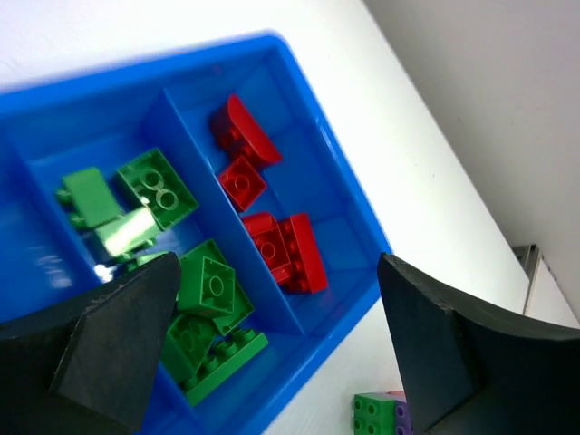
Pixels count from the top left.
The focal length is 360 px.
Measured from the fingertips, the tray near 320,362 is 9.5 cm away.
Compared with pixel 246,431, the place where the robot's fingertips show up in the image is higher.
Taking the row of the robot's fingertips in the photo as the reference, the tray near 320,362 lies below it.
